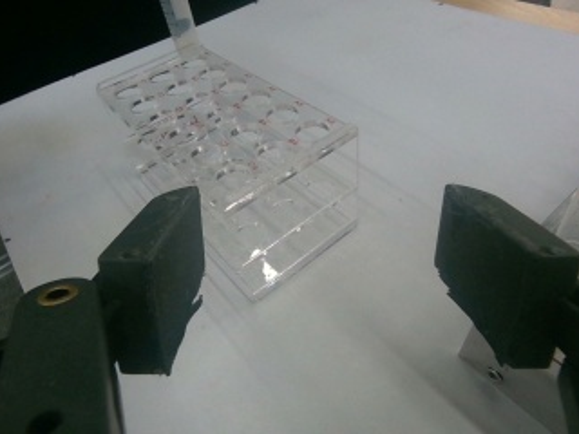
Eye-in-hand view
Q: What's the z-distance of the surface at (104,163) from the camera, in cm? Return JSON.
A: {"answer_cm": 31.5}
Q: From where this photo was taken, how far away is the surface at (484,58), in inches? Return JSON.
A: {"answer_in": 14.2}
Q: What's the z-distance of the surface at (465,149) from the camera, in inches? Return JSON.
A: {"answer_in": 11.0}
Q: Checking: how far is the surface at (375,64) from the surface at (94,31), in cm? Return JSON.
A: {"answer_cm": 71.5}
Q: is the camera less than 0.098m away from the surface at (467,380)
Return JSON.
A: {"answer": false}
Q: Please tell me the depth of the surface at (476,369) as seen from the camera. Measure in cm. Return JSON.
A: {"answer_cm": 17.5}
